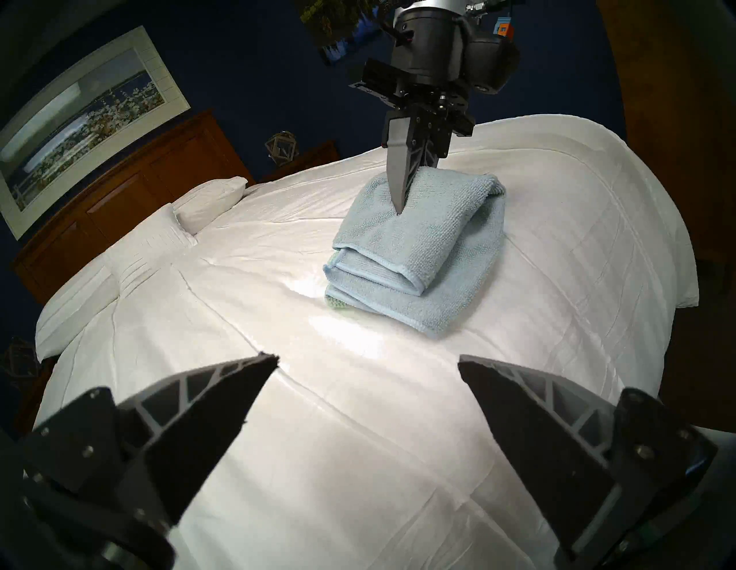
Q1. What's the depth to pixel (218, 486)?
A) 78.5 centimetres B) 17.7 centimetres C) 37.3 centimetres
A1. B) 17.7 centimetres

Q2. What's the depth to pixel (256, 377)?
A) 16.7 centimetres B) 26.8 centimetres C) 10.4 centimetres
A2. C) 10.4 centimetres

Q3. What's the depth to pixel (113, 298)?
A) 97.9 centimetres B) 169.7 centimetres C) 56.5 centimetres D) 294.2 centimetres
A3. A) 97.9 centimetres

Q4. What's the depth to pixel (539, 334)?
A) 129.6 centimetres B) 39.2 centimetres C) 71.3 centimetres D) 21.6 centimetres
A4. D) 21.6 centimetres

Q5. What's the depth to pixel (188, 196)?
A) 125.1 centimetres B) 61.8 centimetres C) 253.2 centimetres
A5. A) 125.1 centimetres

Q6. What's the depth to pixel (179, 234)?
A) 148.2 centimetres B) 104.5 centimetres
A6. B) 104.5 centimetres

